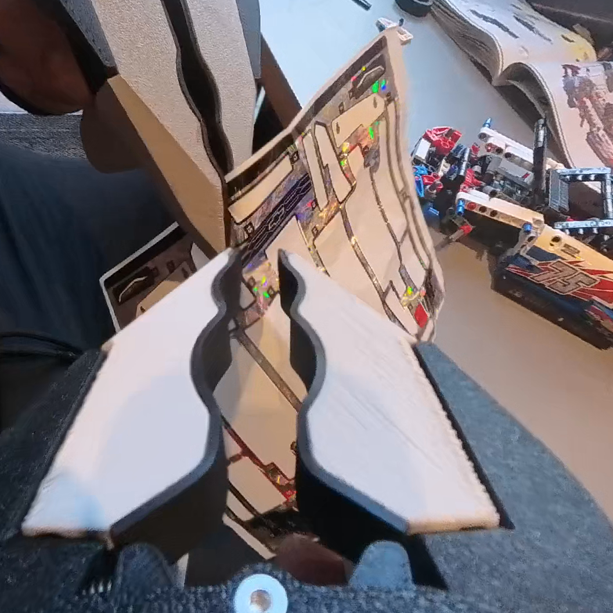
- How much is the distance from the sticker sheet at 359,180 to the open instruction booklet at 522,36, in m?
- I get 0.511 m.
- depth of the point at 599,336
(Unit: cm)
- It's 36.5 cm away.
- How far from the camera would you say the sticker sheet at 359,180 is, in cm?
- The sticker sheet at 359,180 sits about 18.8 cm away.
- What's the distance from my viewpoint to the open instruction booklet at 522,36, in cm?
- Around 56.4 cm.
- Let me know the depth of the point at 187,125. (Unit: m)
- 0.143 m or so.
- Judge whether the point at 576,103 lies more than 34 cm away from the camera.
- yes
